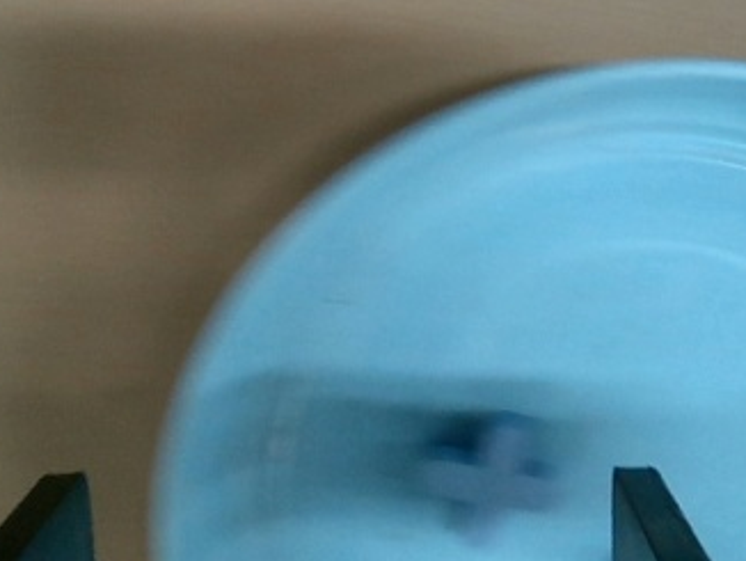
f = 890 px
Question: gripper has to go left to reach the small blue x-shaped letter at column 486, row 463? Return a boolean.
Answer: false

